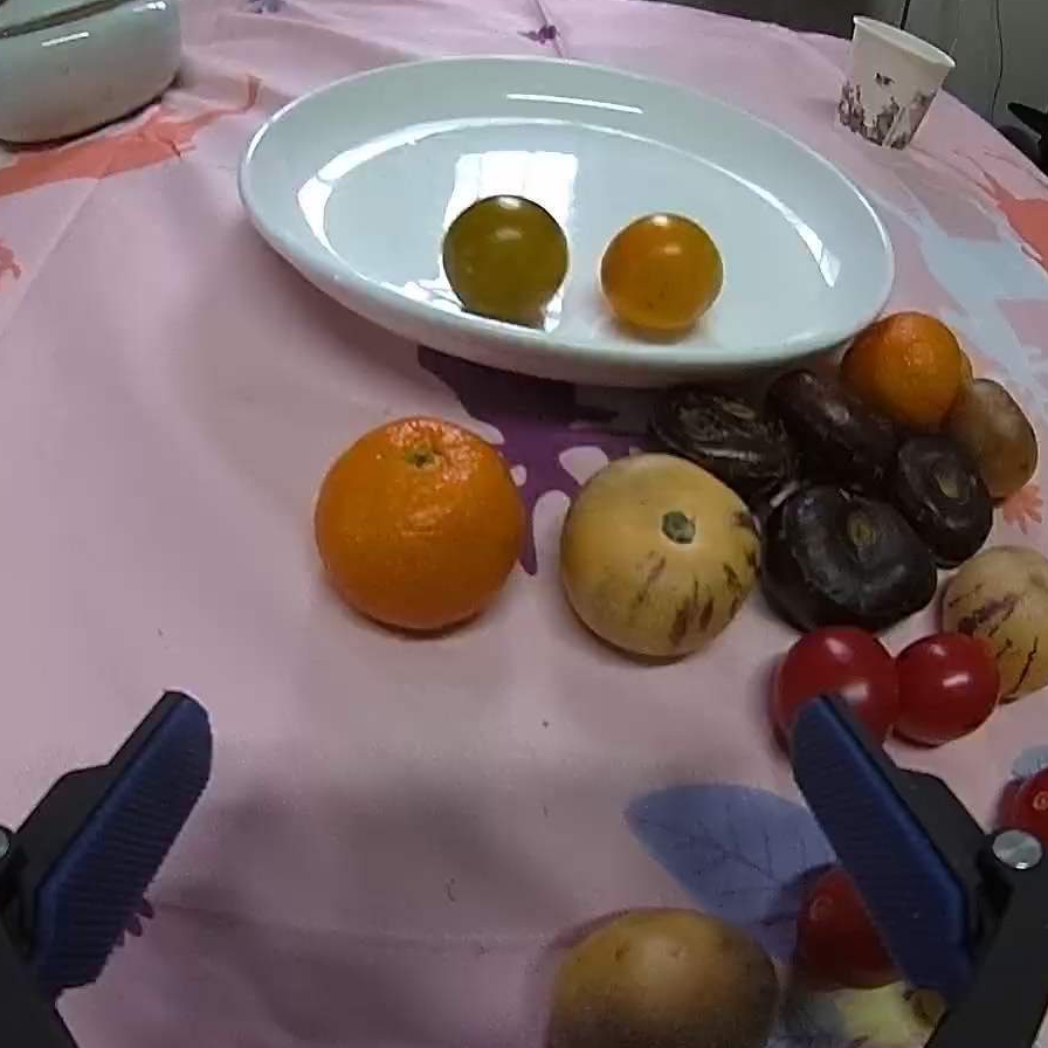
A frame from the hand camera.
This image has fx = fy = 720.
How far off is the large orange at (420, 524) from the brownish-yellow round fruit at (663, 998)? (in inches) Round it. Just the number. 4
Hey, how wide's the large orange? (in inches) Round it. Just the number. 2
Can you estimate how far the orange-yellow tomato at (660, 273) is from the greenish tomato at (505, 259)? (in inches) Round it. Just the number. 2
